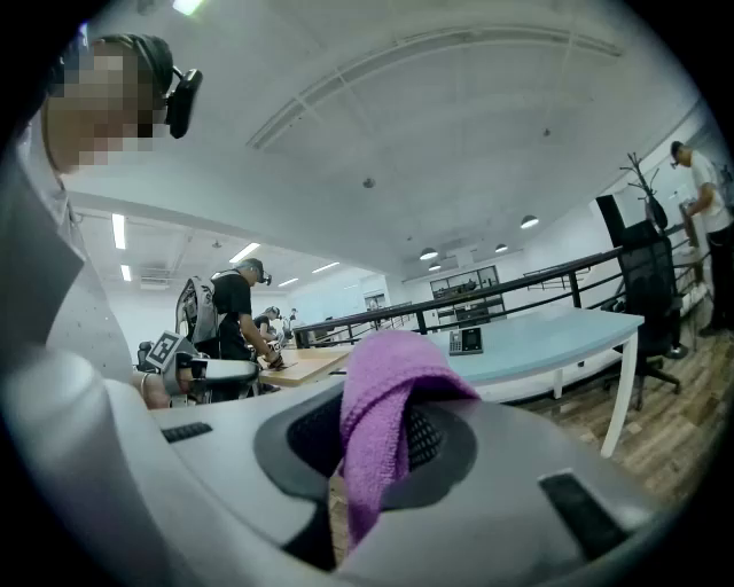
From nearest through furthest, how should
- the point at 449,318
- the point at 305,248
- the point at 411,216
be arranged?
1. the point at 305,248
2. the point at 411,216
3. the point at 449,318

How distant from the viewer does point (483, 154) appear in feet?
7.548

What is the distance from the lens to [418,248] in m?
5.559

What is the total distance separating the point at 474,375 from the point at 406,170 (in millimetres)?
3318

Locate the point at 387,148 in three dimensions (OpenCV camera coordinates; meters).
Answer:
(0.294, -2.182, 2.266)

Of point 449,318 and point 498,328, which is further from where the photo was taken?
point 449,318

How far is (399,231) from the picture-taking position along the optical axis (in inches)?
180.17

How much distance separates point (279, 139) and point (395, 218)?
297.3 cm

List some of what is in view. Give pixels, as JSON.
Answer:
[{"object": "purple cloth", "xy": [377, 424]}, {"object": "office chair", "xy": [645, 287]}]

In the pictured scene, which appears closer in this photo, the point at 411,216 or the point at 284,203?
the point at 284,203

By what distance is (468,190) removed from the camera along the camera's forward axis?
326.7cm

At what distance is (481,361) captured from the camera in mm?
570

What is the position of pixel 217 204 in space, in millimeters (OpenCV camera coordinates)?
(-1509, -837, 1306)

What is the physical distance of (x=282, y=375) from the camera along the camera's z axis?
1.003 meters

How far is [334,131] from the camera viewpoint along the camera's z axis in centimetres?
185.4

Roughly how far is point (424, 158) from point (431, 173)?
1.320 ft

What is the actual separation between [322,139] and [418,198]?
2323 millimetres

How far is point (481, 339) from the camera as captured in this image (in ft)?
2.180
